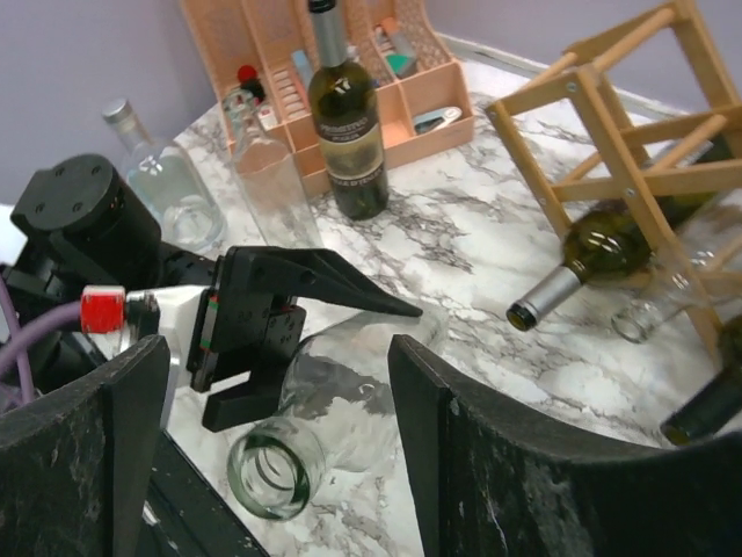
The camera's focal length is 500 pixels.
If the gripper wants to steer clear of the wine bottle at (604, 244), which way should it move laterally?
Left
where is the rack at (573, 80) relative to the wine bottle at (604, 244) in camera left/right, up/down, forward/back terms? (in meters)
0.064 m left / 0.126 m up / 0.065 m back
